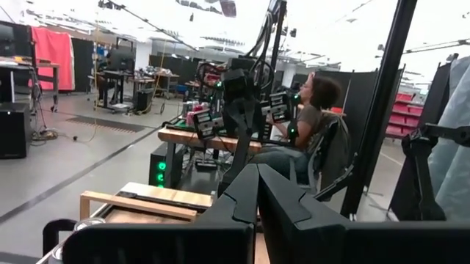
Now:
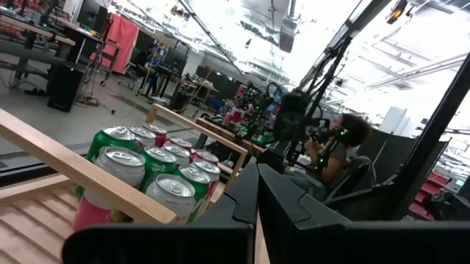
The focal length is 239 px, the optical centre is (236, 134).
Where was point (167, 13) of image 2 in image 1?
[96, 9]
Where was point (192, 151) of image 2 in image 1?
hidden
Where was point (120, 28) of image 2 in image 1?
[50, 43]
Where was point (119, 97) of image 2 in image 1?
[76, 119]
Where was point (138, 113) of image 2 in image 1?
[103, 129]
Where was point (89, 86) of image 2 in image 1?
[39, 117]
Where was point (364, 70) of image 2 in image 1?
[313, 14]
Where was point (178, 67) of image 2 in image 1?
[127, 67]
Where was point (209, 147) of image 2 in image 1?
[183, 151]
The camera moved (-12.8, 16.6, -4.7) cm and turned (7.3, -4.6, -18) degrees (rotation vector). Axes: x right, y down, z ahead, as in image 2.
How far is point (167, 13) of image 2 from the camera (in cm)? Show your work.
Match in image 1: (96, 9)
Lens distortion: small
Corrected for the turn = (96, 9) rotated by (-7.3, 4.6, 18) degrees = (164, 19)
Disparity in y = 19 - 13 = 6 px, too small to triangulate
Depth by eye ≈ 550.1 cm
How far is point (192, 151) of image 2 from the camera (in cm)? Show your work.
Match in image 1: hidden, so can't triangulate
Depth by eye ≈ 49.8 cm
